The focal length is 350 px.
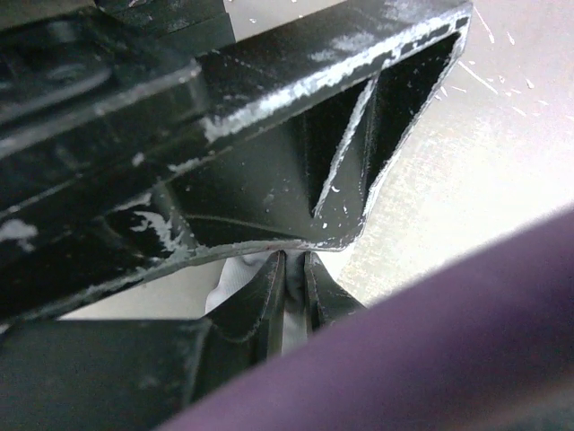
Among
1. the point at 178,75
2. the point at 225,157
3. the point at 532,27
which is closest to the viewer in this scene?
the point at 178,75

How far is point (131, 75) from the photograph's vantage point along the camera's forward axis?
3.6 cm

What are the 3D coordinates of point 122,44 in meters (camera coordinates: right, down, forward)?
(-0.021, -0.021, 0.043)

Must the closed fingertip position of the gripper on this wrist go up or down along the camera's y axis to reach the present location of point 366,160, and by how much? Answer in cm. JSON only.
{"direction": "up", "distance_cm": 3.4}

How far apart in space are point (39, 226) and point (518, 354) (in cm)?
4.8

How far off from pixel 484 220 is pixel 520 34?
89 millimetres

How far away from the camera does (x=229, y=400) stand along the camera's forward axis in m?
0.05

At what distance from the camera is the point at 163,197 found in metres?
0.05

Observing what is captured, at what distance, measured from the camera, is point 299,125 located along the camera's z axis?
0.07 m

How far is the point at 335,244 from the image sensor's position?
4.45 inches

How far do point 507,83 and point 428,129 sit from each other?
0.04m

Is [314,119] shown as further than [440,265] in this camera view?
No

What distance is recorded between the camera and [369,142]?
92mm

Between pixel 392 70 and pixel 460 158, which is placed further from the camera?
pixel 460 158

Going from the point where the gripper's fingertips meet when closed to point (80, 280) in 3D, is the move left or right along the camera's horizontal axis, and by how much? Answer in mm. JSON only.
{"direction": "left", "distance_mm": 30}

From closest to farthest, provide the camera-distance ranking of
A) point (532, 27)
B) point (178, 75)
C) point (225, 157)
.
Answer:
1. point (178, 75)
2. point (225, 157)
3. point (532, 27)

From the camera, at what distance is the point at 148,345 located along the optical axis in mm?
33

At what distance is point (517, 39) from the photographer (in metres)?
0.16

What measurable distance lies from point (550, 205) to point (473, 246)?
0.04 metres

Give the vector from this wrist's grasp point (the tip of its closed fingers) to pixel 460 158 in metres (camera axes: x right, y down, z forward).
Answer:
(0.078, -0.046, 0.013)

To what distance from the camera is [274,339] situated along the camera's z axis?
0.09 m

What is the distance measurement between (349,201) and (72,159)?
79 millimetres

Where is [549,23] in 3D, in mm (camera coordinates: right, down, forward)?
(120, -90, 162)

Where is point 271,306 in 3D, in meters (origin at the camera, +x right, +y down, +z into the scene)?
(-0.005, 0.023, 0.089)

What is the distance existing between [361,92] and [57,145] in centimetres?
4.6

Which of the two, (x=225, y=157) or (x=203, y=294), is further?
(x=203, y=294)

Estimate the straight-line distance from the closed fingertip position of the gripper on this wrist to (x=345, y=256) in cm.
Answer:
2.8
